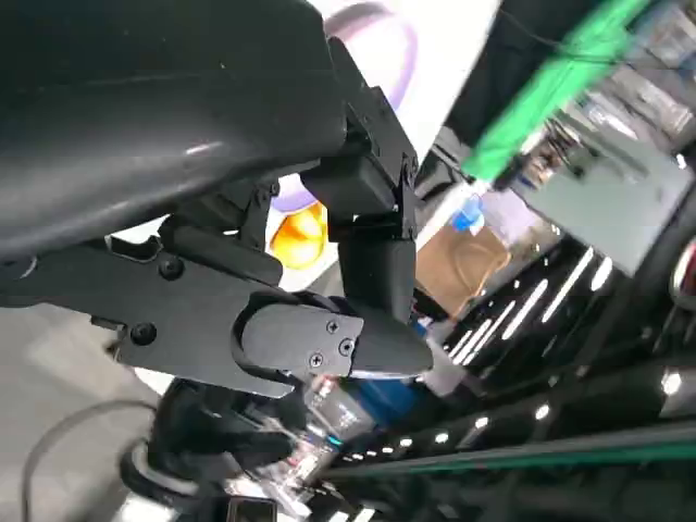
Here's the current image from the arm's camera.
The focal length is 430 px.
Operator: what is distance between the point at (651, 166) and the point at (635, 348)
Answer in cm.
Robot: 263.4 cm.
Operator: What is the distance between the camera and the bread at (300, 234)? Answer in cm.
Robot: 49.3 cm.
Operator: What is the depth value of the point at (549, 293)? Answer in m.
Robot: 5.221 m.
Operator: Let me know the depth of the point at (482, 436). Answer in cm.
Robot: 447.3 cm.
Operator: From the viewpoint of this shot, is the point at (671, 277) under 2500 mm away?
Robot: No.
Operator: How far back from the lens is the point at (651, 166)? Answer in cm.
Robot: 131.5 cm.
